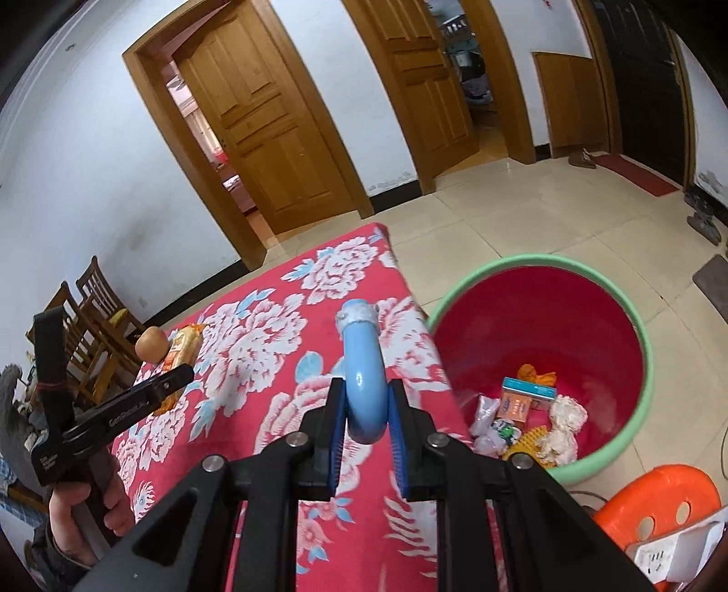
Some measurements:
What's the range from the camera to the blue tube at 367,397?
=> Looks like 10.9 cm.
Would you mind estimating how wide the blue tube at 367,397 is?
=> Close to 1.7 cm.
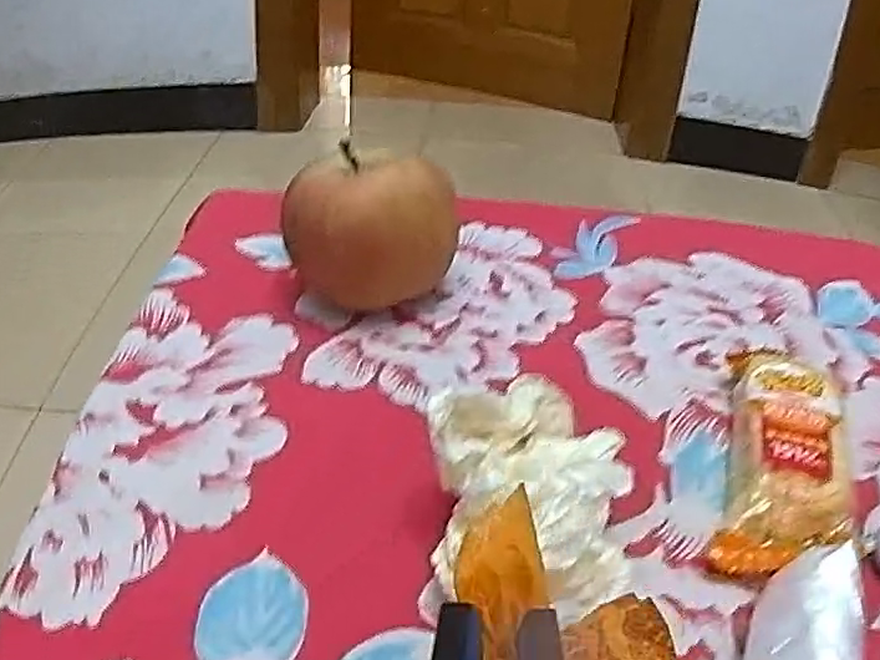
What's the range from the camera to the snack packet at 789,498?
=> Looks like 22.7 cm.
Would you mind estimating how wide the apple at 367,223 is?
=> Close to 6.8 cm.
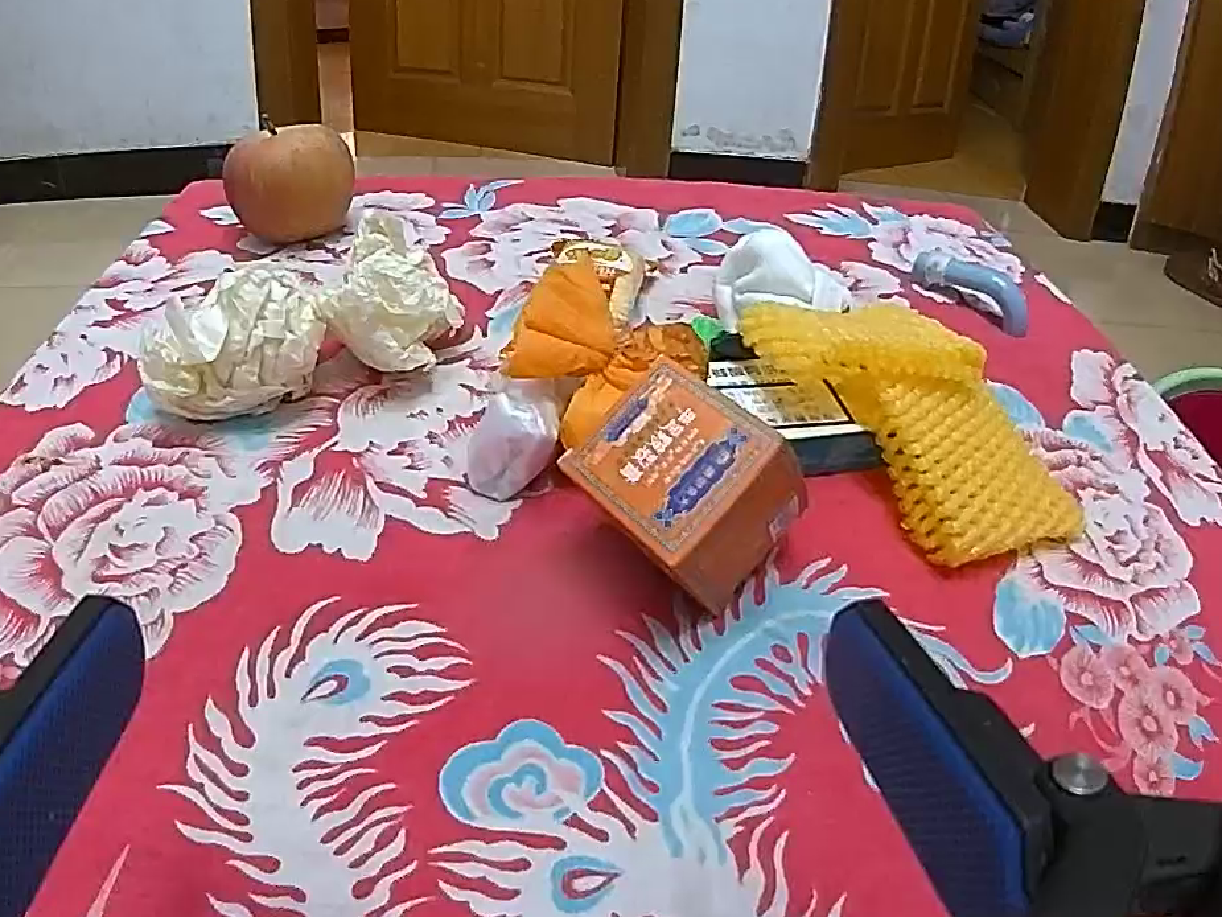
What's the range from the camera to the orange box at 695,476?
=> Looks like 20.1 cm.
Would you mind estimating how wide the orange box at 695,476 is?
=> Close to 5.9 cm.
